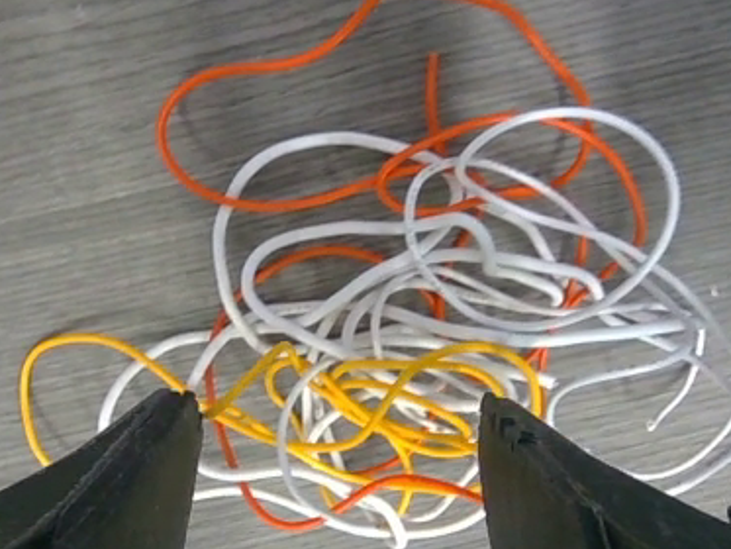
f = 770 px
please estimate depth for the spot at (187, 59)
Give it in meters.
about 0.159 m

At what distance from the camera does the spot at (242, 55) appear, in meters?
about 0.160 m

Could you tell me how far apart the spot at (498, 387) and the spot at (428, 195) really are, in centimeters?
about 4.8 cm

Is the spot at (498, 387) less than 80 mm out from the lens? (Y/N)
N

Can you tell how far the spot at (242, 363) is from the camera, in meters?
about 0.194 m

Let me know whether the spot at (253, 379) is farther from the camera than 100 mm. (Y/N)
Y

